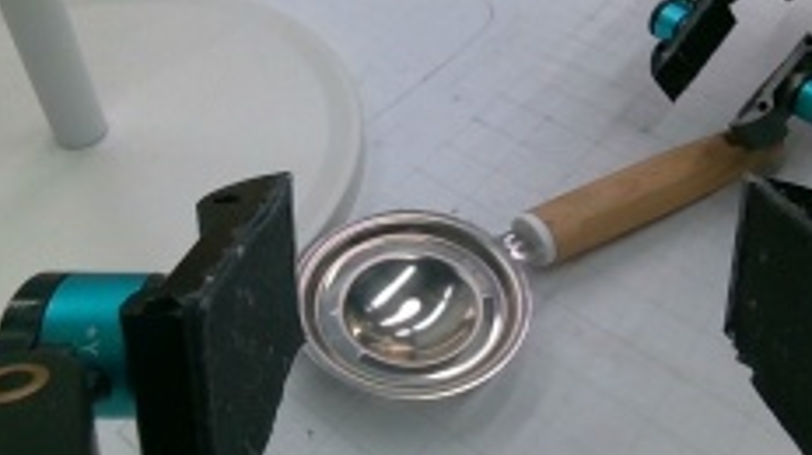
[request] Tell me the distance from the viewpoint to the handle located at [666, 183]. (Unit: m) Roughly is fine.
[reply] 0.27 metres
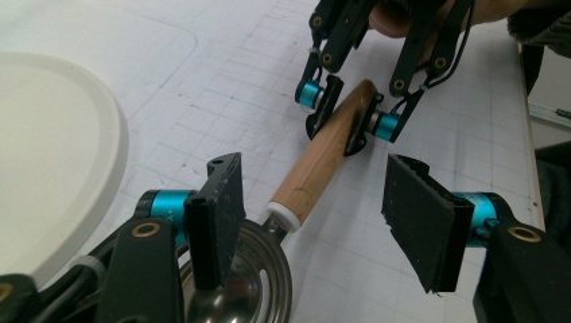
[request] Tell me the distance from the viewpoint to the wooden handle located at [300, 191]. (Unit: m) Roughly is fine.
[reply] 0.15 metres
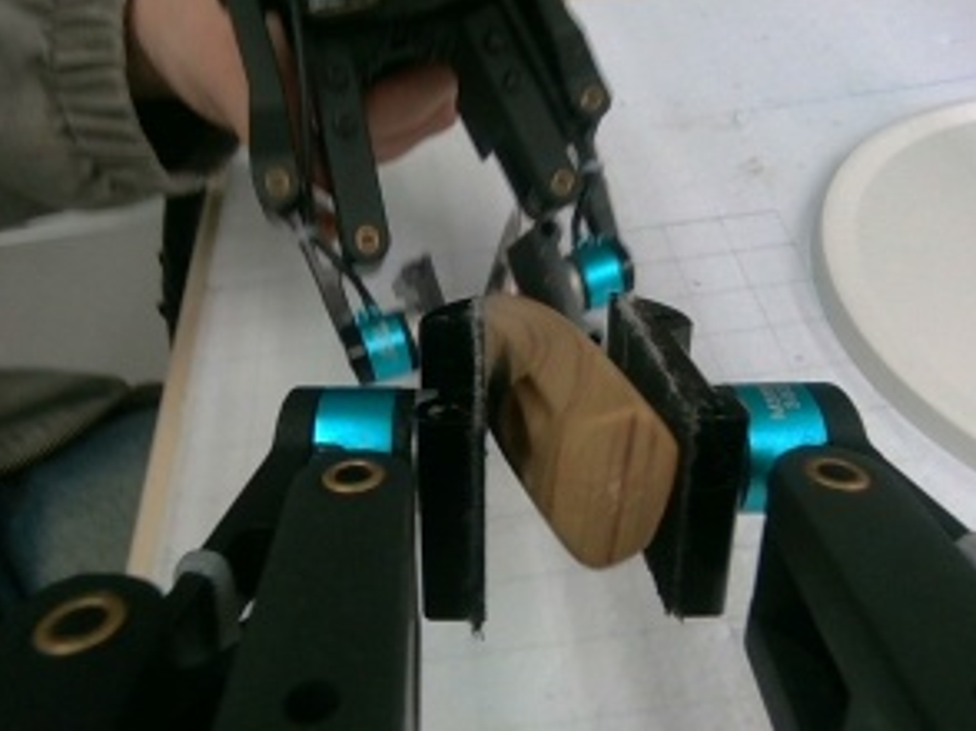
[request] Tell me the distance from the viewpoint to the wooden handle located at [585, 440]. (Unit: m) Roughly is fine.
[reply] 0.08 metres
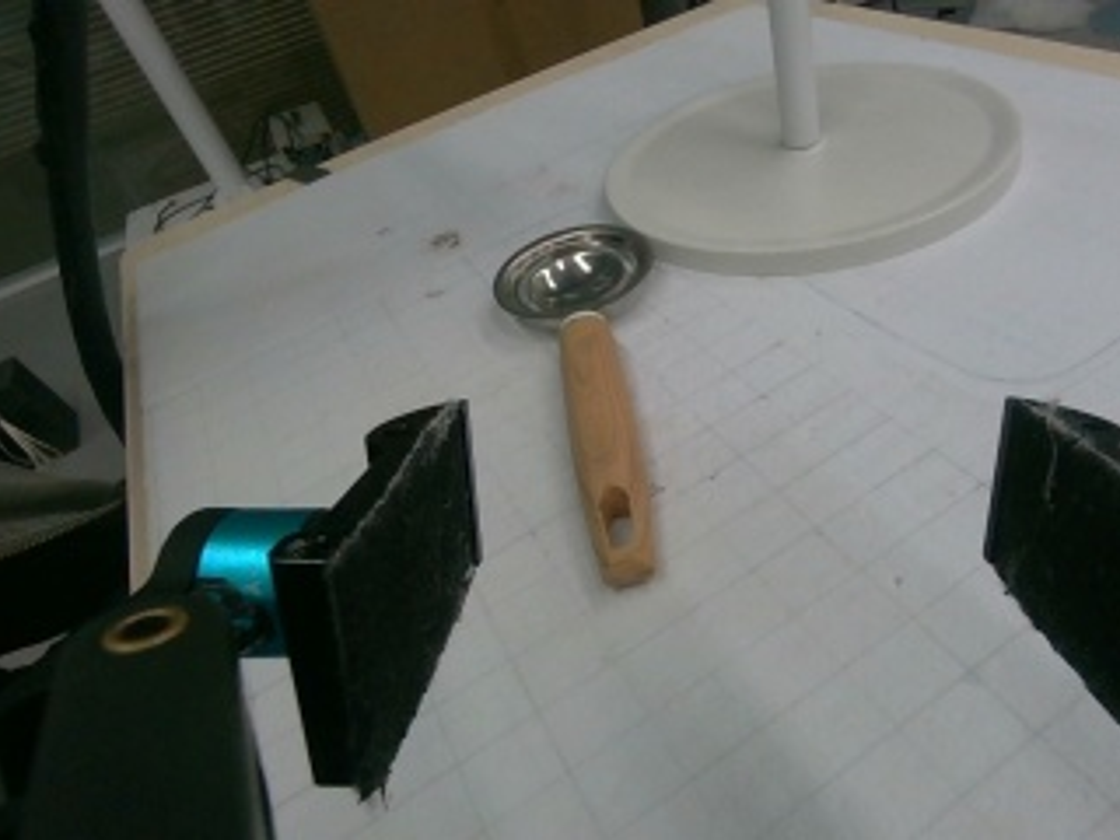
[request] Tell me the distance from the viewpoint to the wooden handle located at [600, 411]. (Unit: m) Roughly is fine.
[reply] 0.26 metres
